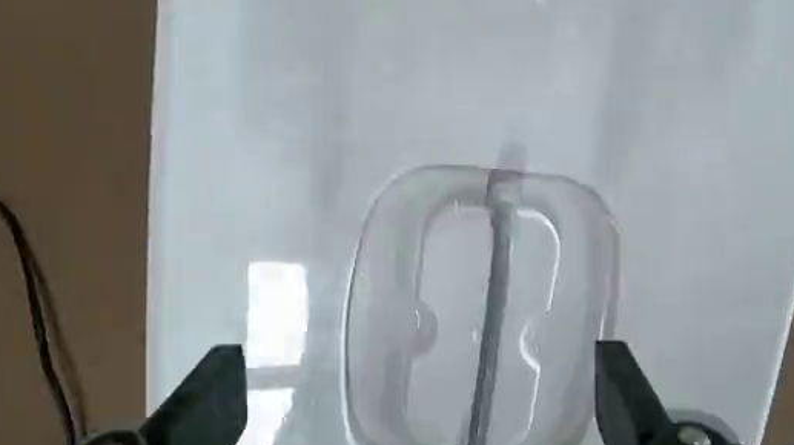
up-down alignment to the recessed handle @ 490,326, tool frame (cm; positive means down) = 2
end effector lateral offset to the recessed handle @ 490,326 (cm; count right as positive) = 2
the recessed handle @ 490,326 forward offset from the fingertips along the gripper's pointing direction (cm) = 6
